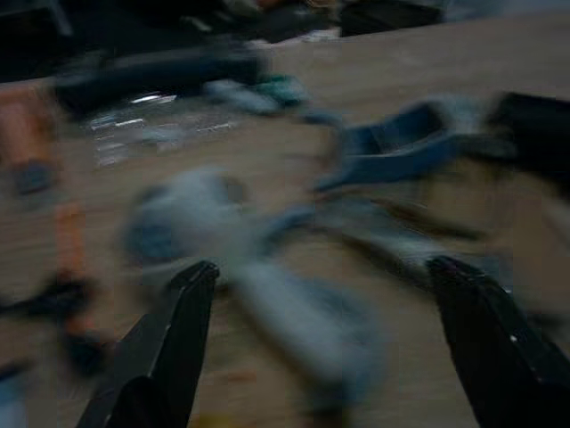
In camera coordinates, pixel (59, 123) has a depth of 13.2 inches.
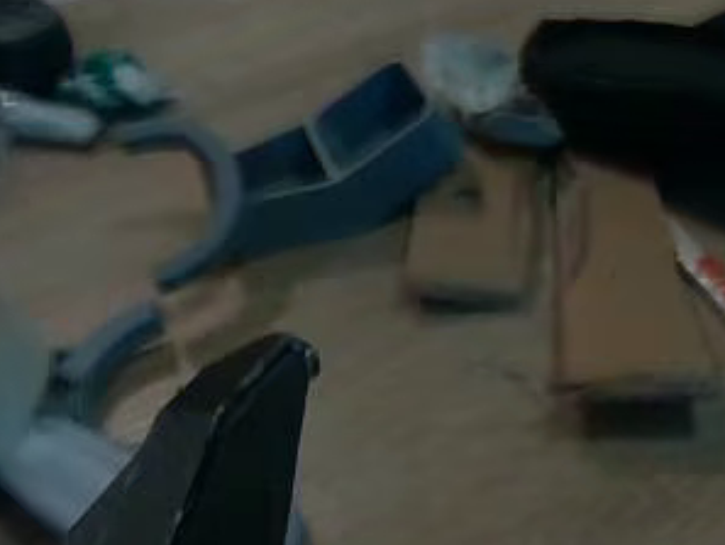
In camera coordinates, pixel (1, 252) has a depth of 15.6 inches.
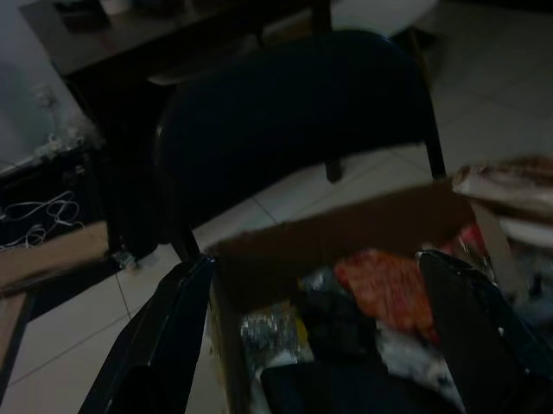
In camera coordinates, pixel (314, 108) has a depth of 20.4 inches.
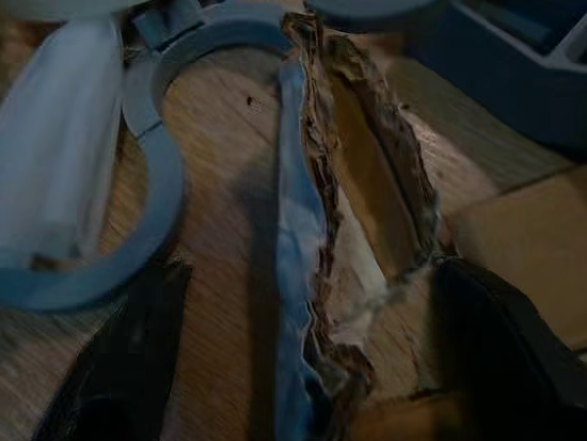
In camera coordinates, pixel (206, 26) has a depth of 5.6 inches.
